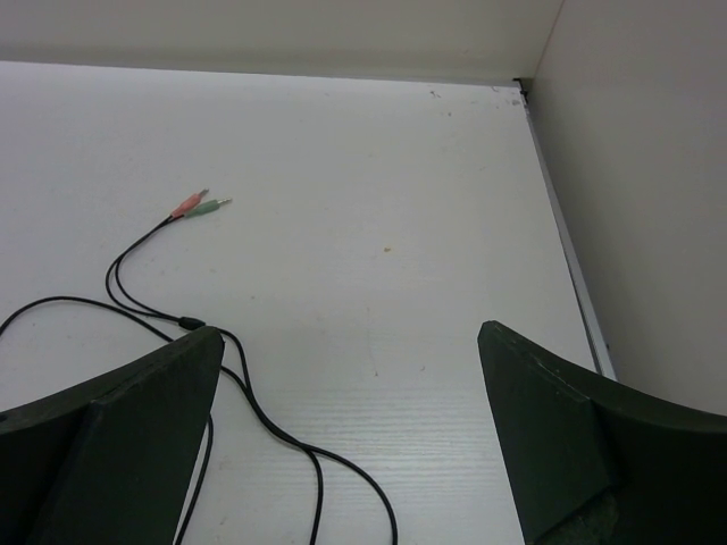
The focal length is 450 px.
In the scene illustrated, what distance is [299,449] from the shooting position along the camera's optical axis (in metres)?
0.318

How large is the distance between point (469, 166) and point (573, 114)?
0.437 ft

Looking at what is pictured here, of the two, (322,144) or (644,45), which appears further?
(322,144)

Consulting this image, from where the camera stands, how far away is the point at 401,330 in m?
0.373

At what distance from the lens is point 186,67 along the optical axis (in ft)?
1.892

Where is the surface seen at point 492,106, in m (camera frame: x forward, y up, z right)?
(0.548, 0.208, 0.155)

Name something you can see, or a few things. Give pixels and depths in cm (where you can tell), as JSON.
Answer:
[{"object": "thin black cord", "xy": [191, 324]}, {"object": "green plug", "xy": [199, 207], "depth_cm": 43.2}]

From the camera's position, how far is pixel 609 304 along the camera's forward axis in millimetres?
416

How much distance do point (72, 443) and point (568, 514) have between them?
0.090 meters

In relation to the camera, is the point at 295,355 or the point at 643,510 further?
the point at 295,355

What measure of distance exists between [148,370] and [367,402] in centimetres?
25.3

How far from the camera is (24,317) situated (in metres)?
0.363

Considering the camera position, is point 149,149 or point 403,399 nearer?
point 403,399

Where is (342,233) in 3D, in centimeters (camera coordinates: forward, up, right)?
(42.7, 4.0, -2.2)

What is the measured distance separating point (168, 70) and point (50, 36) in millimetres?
145

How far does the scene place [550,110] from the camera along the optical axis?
1.795ft

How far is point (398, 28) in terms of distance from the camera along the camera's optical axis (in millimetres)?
540

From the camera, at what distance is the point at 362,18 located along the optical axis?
529 mm
